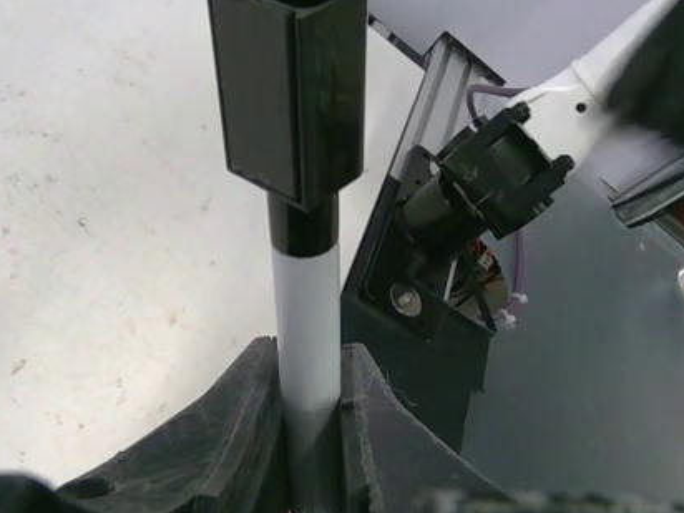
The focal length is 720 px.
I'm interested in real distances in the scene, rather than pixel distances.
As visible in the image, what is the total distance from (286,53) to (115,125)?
0.454 meters

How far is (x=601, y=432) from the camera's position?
2.084 ft

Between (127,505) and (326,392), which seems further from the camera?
(326,392)

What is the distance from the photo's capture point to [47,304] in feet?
1.326

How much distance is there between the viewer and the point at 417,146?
68.0cm

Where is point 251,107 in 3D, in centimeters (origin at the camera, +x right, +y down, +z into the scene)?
(-1.0, -1.6, 7.9)

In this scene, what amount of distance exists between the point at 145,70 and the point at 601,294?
0.500 meters

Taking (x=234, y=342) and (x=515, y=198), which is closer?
(x=234, y=342)

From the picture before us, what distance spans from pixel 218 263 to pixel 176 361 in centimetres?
8.2

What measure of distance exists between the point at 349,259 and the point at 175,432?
0.470 metres

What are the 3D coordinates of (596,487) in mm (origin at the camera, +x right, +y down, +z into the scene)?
(213, 193, 595)

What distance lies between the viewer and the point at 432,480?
3.07 inches

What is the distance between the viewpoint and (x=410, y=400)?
520 millimetres

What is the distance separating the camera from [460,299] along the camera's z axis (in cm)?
60.9

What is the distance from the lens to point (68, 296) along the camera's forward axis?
41.4cm

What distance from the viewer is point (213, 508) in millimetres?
69

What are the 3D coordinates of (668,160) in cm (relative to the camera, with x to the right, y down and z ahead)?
(38.2, -11.2, 84.1)

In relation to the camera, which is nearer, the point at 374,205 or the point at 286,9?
the point at 286,9

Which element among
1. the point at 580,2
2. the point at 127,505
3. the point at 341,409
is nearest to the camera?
the point at 127,505

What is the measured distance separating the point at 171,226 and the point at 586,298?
17.43 inches

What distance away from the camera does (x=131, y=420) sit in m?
0.399

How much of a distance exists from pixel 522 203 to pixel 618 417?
10.87 inches

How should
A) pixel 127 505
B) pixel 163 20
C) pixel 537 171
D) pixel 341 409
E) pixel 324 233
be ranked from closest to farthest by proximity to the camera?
1. pixel 127 505
2. pixel 324 233
3. pixel 341 409
4. pixel 537 171
5. pixel 163 20
